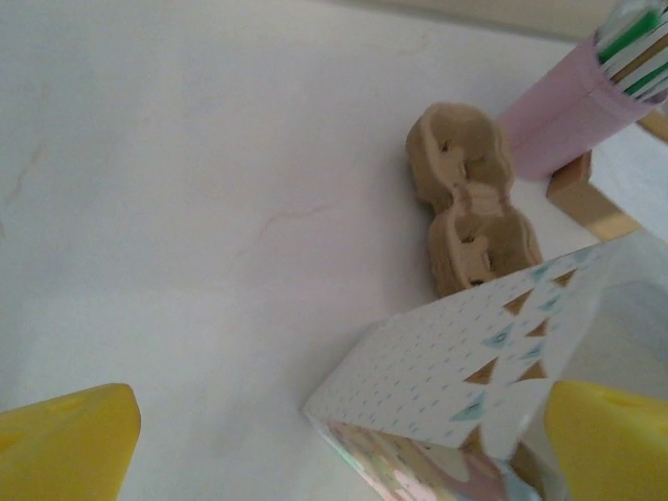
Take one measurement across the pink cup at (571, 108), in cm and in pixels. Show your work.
True size ≈ 9.6 cm
Edges: (546, 75), (598, 143)
Size in the image = √((598 − 546)² + (143 − 75)²) = 86 px
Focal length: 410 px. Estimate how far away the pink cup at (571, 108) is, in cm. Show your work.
Distance = focal length × true size ÷ size in the image = 410 × 9.6 ÷ 86 = 45.8 cm
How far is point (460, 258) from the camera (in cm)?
37.0
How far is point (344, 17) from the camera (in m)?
0.524
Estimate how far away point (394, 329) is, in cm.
32.3
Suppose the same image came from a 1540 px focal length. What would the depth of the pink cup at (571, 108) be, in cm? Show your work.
Distance = focal length × true size ÷ size in the image = 1540 × 9.6 ÷ 86 = 171.9 cm
